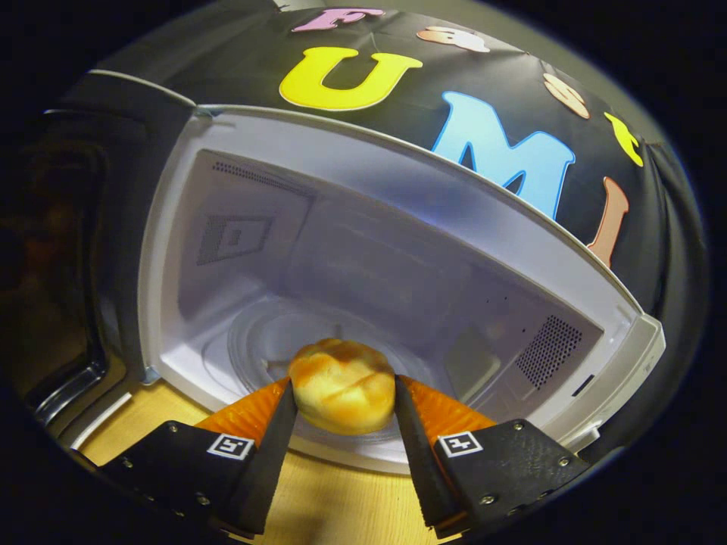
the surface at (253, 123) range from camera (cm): 8.5
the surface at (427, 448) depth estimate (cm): 6.3
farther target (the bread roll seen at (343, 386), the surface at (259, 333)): surface at (259, 333)
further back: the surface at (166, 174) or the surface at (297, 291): surface at (297, 291)
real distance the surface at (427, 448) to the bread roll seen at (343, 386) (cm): 6.3
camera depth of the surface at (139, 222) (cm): 9.3
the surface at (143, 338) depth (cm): 12.7
